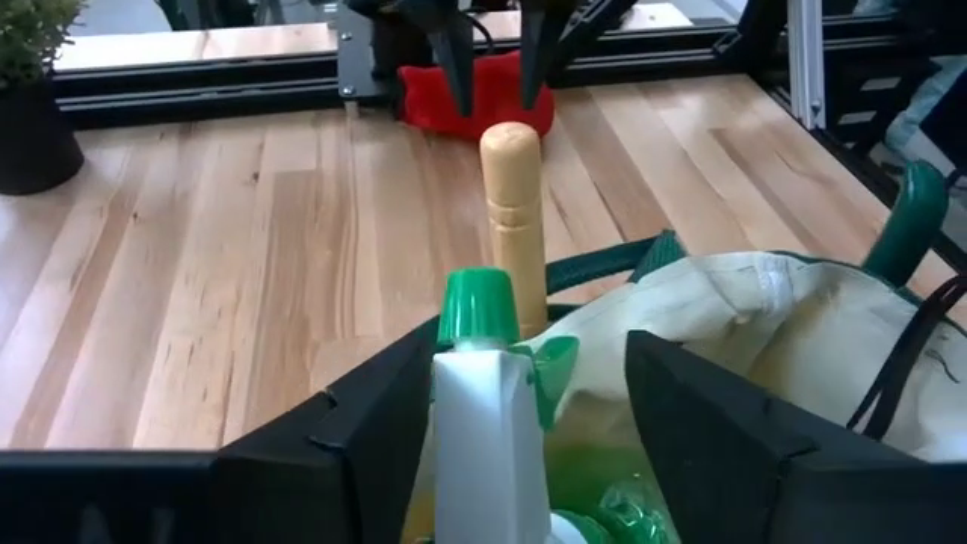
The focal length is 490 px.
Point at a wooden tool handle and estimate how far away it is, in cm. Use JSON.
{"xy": [512, 198], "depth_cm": 14.2}
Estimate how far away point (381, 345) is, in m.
0.300
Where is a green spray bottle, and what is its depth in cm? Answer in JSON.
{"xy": [481, 380], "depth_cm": 9.1}
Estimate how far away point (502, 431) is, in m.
0.088
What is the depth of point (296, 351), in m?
0.296
